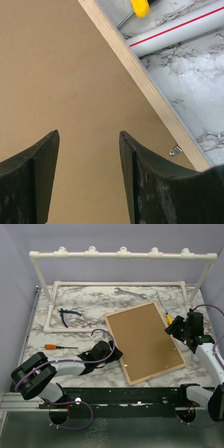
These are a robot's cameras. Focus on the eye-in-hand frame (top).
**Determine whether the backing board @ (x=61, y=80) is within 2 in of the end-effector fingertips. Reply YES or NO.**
NO

